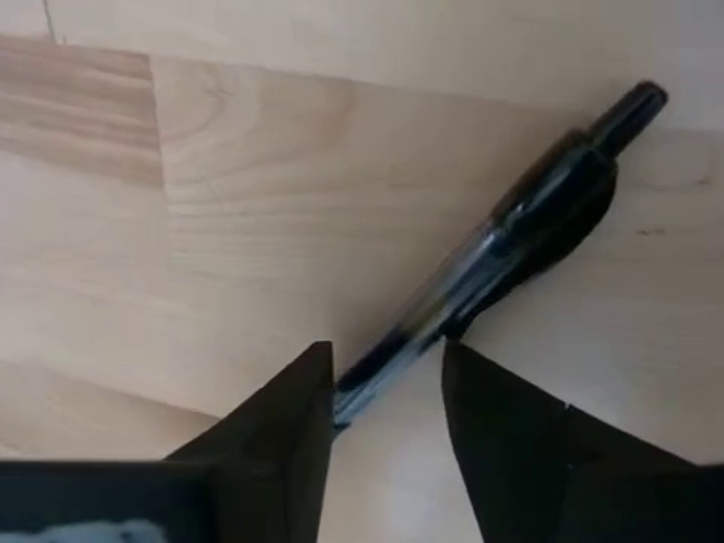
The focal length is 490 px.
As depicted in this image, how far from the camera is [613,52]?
0.06 meters

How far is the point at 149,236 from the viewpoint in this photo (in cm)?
8.2

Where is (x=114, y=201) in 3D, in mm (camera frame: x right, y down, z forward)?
(-41, -12, 80)

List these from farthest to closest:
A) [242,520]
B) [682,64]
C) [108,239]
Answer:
[108,239] > [682,64] > [242,520]

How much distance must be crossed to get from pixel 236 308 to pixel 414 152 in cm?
4.0

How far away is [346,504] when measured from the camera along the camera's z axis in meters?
0.10

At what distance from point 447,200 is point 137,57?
0.05 m

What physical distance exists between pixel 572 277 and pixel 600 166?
1.8 cm

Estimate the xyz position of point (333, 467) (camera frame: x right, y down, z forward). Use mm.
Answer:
(-6, 39, 97)

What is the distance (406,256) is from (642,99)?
37mm

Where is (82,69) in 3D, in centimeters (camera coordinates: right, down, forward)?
(-4.3, -3.2, 7.4)

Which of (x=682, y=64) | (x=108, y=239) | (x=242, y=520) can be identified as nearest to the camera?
(x=242, y=520)

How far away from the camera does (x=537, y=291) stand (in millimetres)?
78

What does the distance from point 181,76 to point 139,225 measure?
0.03 m

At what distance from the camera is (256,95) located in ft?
0.24

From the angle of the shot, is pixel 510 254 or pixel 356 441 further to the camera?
pixel 356 441

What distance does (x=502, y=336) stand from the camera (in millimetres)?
82

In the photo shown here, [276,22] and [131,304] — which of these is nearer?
[276,22]

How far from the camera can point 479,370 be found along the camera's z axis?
8.3 centimetres

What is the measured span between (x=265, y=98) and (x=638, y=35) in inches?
1.95

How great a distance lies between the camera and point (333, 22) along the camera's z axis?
67 millimetres

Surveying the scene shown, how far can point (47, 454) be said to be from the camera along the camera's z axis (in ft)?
0.36

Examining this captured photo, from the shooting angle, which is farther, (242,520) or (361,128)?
(361,128)
